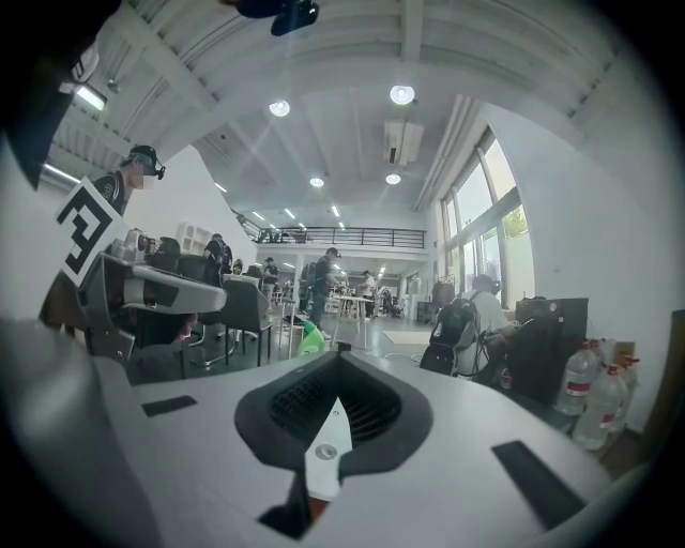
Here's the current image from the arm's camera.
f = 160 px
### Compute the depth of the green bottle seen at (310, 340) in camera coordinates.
48 centimeters

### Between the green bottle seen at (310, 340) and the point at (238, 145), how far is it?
717 centimeters

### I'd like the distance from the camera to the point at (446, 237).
471 centimeters

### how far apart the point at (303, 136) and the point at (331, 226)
370 centimeters

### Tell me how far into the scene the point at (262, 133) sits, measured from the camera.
406 centimeters

